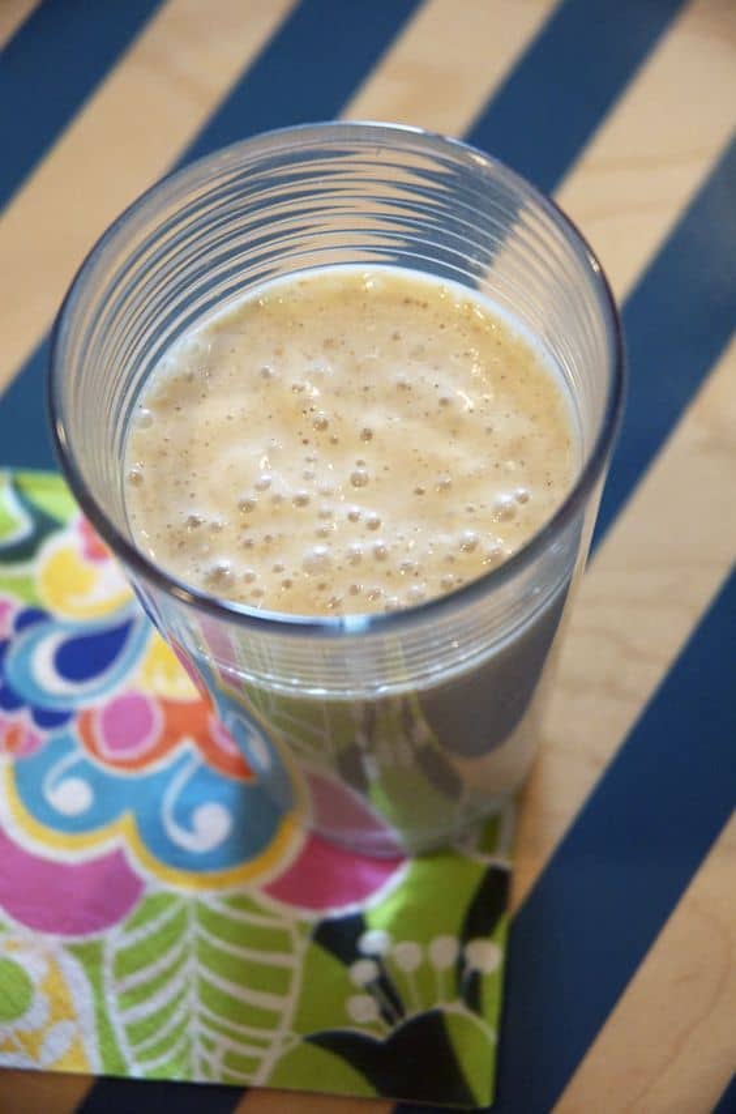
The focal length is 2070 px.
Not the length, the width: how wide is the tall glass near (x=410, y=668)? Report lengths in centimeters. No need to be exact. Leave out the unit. 9
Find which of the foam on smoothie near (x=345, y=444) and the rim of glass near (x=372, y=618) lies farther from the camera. foam on smoothie
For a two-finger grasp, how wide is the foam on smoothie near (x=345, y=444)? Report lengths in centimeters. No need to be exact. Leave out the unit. 8
